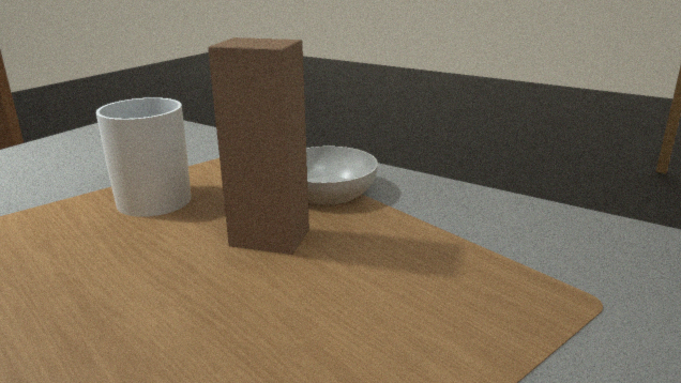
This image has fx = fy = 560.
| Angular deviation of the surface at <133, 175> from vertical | 1 degree |
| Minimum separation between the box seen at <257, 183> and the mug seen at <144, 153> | 3.6 in |
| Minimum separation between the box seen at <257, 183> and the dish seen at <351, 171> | 1.7 in |
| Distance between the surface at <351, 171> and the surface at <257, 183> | 8.3 in |
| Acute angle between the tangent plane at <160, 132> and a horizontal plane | 90 degrees |
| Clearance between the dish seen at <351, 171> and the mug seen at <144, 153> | 3.9 in |
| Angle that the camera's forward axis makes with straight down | 66 degrees |
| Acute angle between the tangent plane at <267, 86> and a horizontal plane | 90 degrees |
